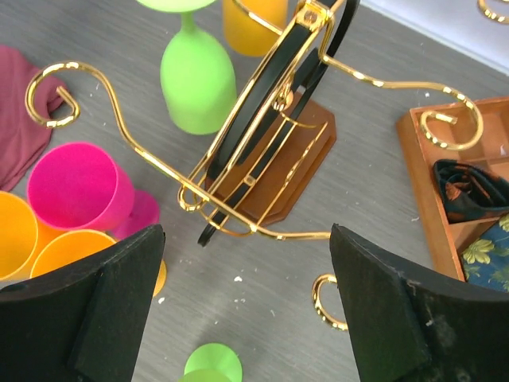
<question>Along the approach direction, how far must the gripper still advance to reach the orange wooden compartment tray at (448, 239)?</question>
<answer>~132 mm</answer>
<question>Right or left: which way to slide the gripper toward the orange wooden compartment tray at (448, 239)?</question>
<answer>right</answer>
